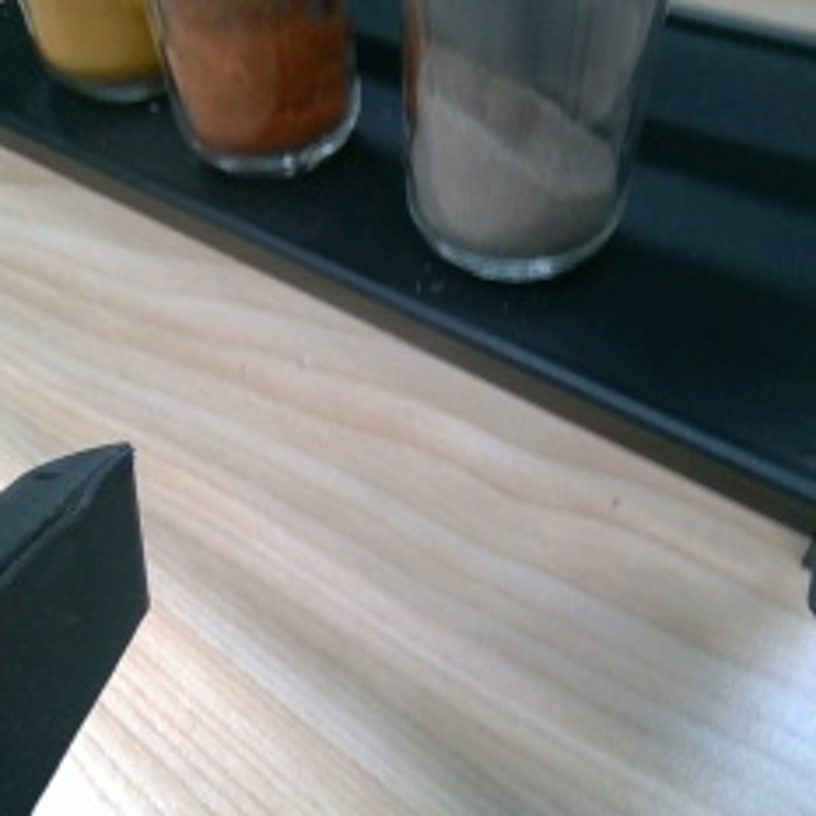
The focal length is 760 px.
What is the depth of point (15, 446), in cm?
20.0
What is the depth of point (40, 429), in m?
0.20
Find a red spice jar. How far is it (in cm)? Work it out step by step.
Location: (260, 61)
Opposite edges: (176, 87), (355, 87)
Apparent size = 355 - 176 = 179 px
True size ≈ 5.3 cm
Distance from the camera = focal length * true size / apparent size = 760 * 5.3 / 179 = 22.5 cm
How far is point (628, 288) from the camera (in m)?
0.20
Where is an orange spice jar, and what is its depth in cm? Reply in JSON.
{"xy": [96, 36], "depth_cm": 25.7}
